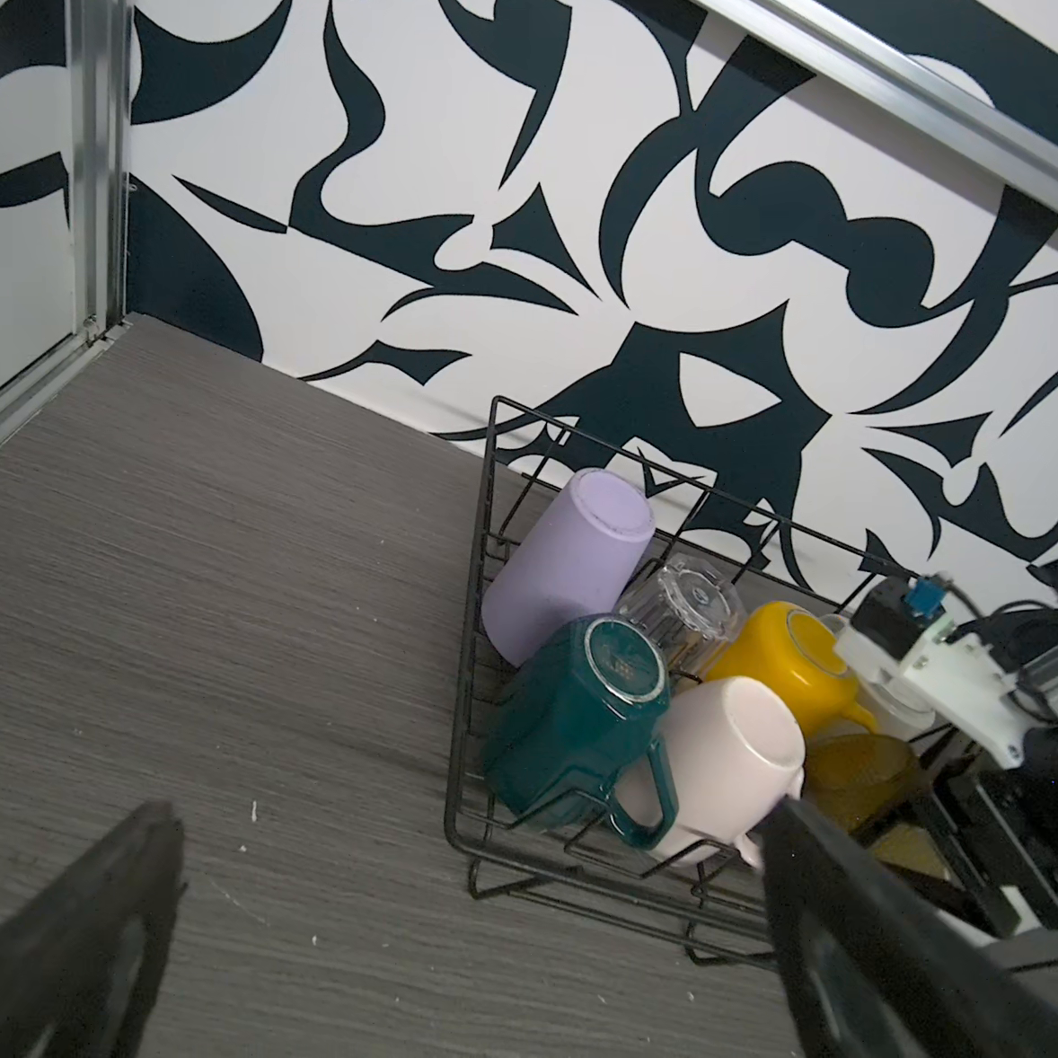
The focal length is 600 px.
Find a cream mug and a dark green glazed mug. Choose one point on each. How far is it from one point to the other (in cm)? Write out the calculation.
Cream mug: at (727, 730), depth ≈ 32.7 cm
Dark green glazed mug: at (584, 704), depth ≈ 30.4 cm
Gap in the image plane ≈ 8.5 cm
Depth gap = 32.7 - 30.4 = 2.3 cm
Total distance = sqrt(gap in the image plane^2 + depth gap^2) = sqrt(8.5^2 + 2.3^2) = 8.8 cm
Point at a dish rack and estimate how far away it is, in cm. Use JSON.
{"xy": [698, 906], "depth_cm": 38.3}
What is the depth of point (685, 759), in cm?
34.3
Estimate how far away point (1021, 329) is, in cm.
55.3
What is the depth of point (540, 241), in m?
0.543
